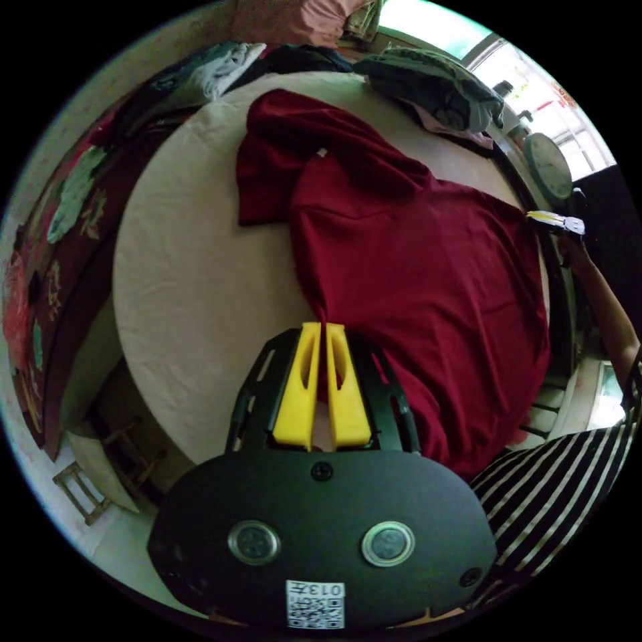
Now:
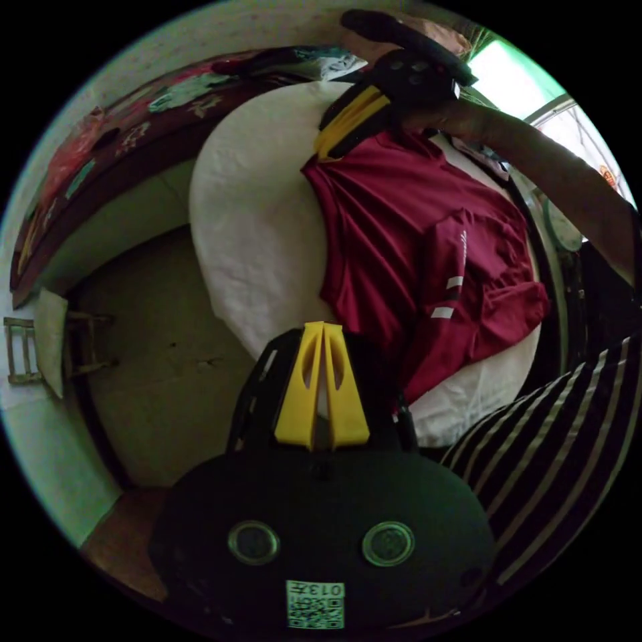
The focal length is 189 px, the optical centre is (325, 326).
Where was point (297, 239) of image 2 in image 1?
hidden
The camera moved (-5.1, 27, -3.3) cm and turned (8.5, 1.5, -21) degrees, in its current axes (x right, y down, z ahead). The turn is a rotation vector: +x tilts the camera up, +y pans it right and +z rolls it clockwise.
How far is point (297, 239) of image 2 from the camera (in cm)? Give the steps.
Same point in image 1: hidden, so can't triangulate
Estimated depth ≈ 20.6 cm
